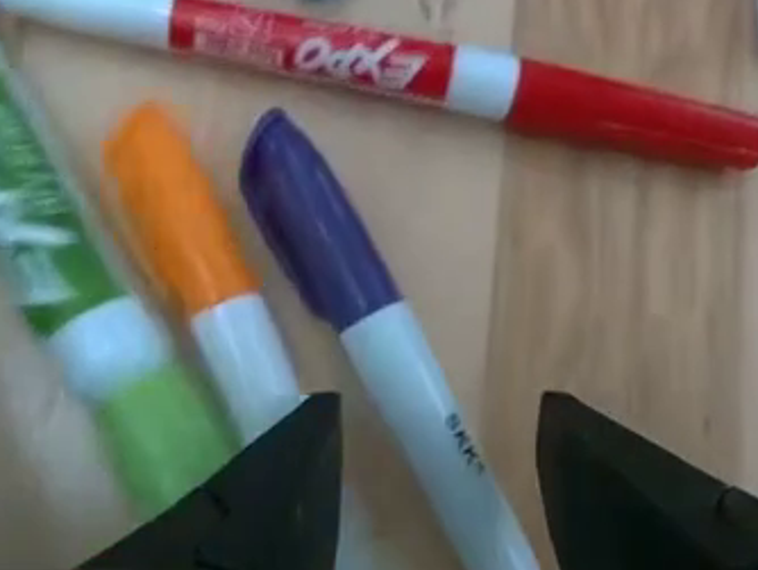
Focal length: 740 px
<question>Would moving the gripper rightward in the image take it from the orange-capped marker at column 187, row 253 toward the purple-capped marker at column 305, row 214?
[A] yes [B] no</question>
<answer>[A]</answer>
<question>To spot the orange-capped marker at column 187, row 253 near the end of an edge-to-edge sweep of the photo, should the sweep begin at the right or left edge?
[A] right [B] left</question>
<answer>[A]</answer>
